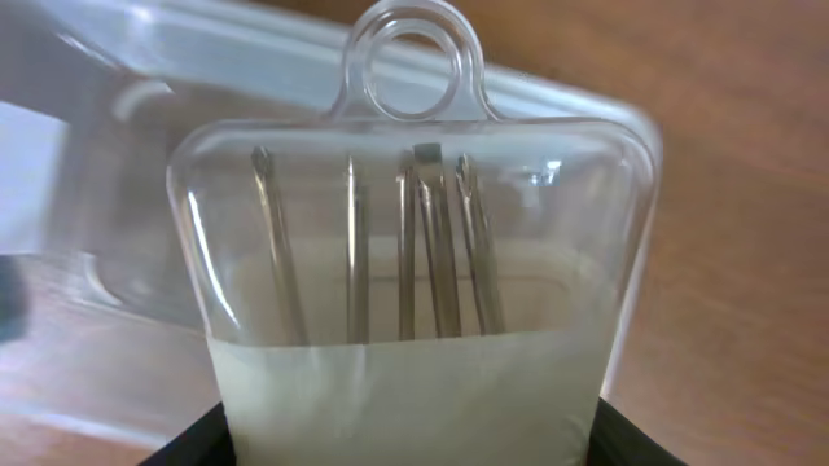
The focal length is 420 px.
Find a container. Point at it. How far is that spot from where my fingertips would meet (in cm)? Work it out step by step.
Where the fingertips would meet: at (409, 385), depth ≈ 9.5 cm
Container: at (343, 395), depth ≈ 6.4 cm
Forward = object depth - fingertip depth = 6.4 - 9.5 = -3.1 cm
Right of the fingertips ≈ -1.0 cm
Down from the fingertips ≈ -1.0 cm
Straight-line distance = sqrt(forward^2 + right^2 + down^2) = sqrt((-3.1)^2 + (-1.0)^2 + (-1.0)^2) = 3.4 cm
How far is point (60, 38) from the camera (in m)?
0.271
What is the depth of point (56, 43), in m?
0.271
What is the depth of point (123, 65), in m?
0.272
